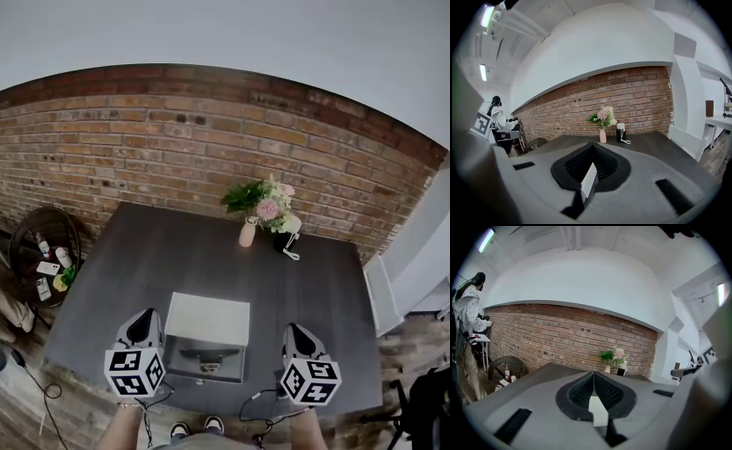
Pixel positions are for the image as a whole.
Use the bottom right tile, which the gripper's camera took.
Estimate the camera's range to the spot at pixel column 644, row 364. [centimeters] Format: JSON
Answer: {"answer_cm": 76}
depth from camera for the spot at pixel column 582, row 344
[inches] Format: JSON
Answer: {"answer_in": 28}
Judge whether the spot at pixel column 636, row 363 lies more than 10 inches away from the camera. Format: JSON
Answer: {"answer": true}
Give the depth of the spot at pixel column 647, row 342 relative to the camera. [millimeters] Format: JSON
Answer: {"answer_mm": 784}
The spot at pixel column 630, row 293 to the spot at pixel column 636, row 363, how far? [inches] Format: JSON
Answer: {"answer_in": 35}
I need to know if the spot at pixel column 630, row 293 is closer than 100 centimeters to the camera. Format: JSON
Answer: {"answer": true}
